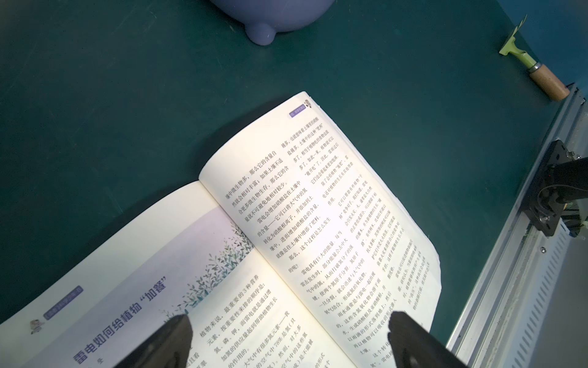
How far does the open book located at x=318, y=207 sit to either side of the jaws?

0.024 metres right

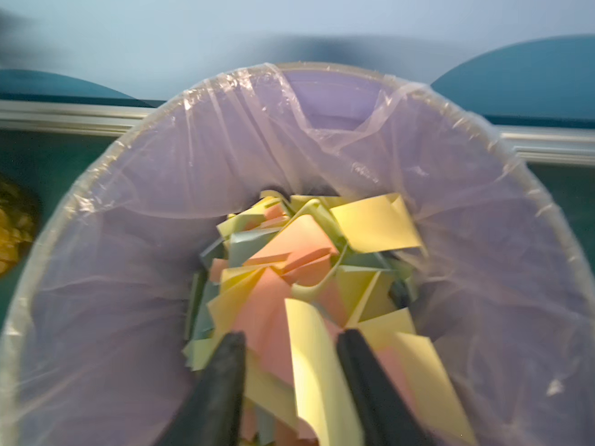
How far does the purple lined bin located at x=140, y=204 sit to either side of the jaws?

0.090 metres left

